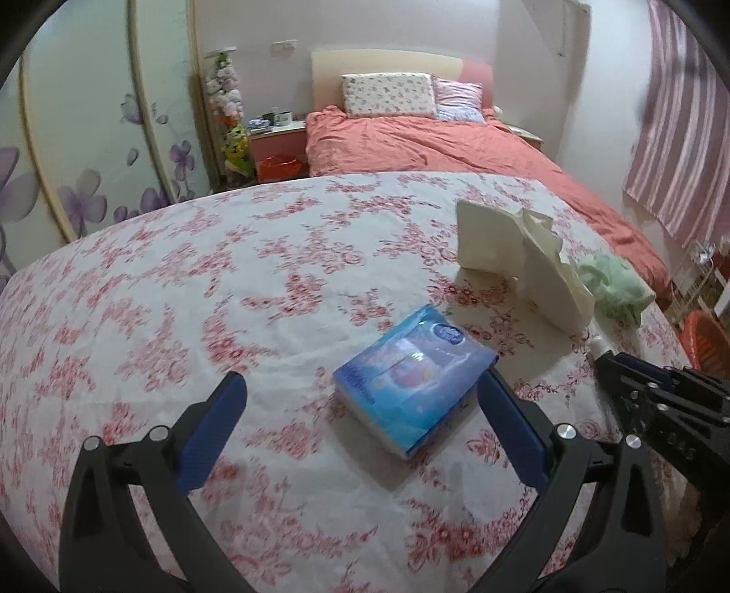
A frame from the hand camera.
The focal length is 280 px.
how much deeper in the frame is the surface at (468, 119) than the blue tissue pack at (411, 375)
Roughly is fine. Around 60 inches.
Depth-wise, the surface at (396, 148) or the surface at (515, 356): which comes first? The surface at (515, 356).
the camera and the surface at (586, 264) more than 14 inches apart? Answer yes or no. No.
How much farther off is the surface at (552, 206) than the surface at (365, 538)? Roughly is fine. Around 8 inches.
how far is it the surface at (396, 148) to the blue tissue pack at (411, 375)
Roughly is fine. Around 48 inches.
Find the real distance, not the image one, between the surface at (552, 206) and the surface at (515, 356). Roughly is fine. Around 10 inches.
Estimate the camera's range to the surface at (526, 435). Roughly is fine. Around 3 inches.
